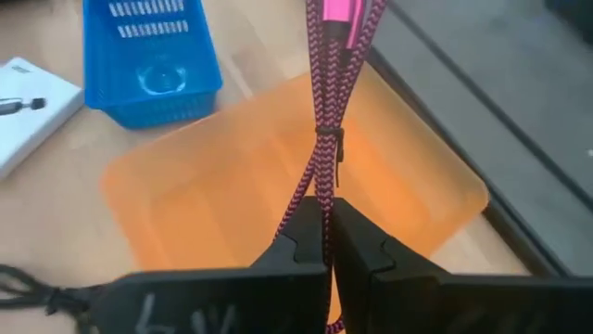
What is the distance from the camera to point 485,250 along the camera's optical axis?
290 millimetres

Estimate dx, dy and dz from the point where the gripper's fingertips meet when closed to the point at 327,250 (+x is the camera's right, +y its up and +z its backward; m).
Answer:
(-0.001, -0.006, 0.022)

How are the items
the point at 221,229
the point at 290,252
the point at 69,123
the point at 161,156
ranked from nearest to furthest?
the point at 290,252
the point at 161,156
the point at 221,229
the point at 69,123

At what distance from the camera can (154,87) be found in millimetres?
321

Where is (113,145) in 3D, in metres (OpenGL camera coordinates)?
(-0.174, 0.019, -0.286)

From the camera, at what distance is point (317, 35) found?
0.340ft

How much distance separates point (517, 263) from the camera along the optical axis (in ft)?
0.951

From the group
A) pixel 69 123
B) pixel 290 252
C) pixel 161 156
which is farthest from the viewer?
pixel 69 123

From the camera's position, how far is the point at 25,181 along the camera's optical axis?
260mm

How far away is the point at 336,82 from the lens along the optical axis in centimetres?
10.2

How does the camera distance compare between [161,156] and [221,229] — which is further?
[221,229]

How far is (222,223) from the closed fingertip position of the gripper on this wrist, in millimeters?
180

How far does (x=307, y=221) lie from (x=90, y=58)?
276mm

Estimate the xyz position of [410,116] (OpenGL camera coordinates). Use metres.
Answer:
(0.111, 0.047, -0.292)

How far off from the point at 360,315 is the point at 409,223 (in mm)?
249

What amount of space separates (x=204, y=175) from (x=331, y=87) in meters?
0.211

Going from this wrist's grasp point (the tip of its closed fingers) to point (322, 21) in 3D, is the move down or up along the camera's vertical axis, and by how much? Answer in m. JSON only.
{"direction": "up", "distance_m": 0.067}

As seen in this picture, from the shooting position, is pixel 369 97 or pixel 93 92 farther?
pixel 369 97

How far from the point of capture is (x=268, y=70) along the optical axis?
35.5cm

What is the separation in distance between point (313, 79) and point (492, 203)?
0.932ft

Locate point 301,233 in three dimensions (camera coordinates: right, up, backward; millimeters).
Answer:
(2, -17, -76)

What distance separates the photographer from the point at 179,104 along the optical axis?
27.8 cm

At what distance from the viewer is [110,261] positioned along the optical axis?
242 millimetres

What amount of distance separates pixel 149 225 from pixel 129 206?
0.024m

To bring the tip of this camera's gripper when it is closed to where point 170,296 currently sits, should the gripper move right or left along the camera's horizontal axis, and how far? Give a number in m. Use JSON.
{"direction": "left", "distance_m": 0.025}

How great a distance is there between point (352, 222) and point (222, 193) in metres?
0.214

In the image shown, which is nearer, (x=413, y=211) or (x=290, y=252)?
(x=290, y=252)
